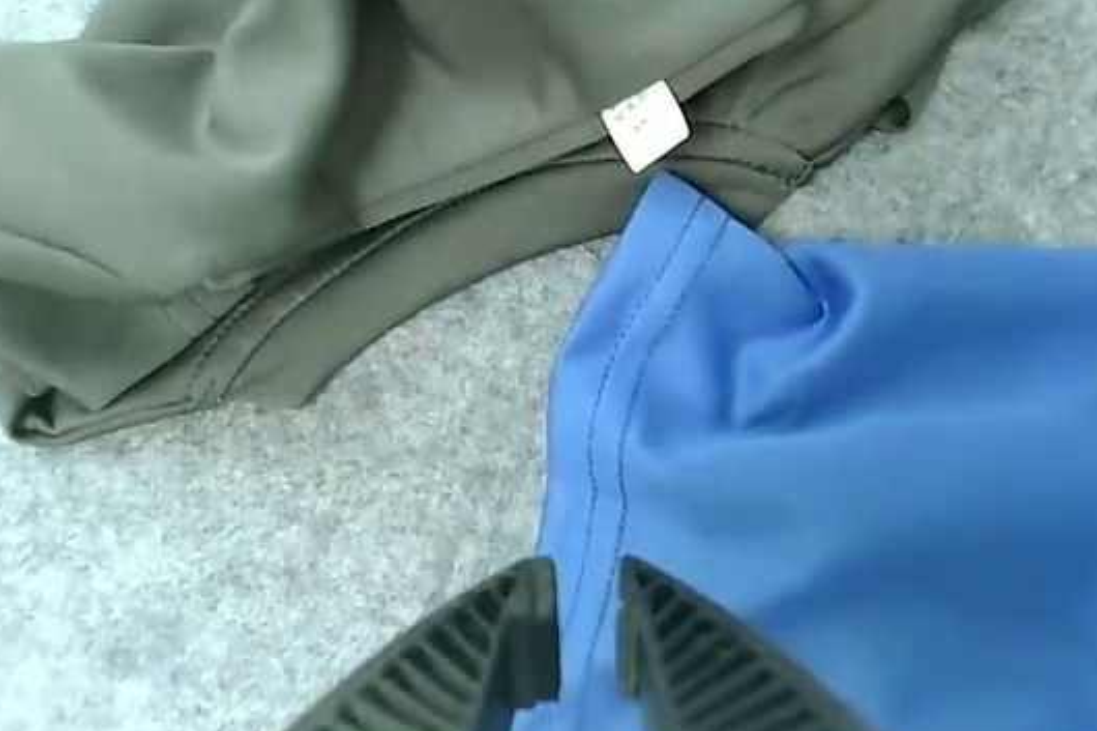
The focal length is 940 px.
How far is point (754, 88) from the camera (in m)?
0.191
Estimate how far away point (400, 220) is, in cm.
19.0
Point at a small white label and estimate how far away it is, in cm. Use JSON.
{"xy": [642, 123], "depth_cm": 17.5}
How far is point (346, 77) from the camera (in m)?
0.171
